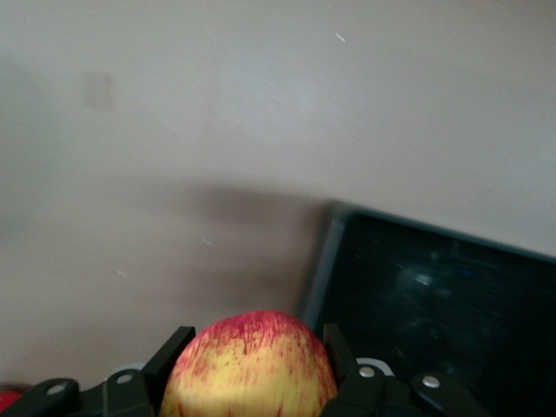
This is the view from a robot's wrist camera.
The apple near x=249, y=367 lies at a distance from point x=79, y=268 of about 28 centimeters.
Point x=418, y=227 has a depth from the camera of 33 centimeters.
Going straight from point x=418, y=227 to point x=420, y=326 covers 11 centimeters.
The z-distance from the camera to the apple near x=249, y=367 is 12 centimeters.
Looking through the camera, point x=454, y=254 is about 34 centimeters away.
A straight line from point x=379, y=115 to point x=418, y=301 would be 19 centimeters long.
